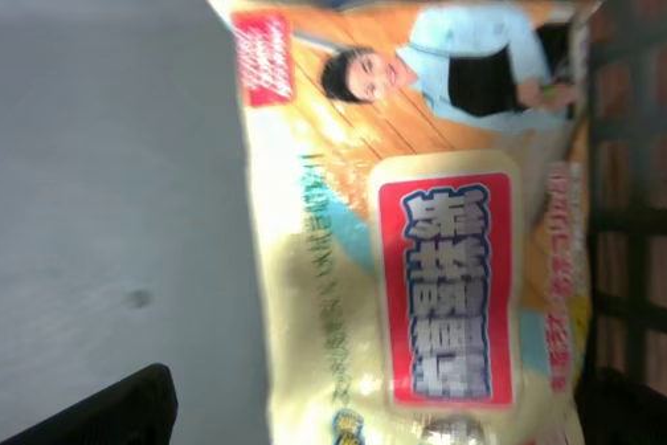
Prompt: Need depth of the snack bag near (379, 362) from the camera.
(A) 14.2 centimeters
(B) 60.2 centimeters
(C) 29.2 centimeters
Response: (A)

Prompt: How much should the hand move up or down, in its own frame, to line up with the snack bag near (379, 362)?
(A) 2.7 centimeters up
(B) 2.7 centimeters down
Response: (B)

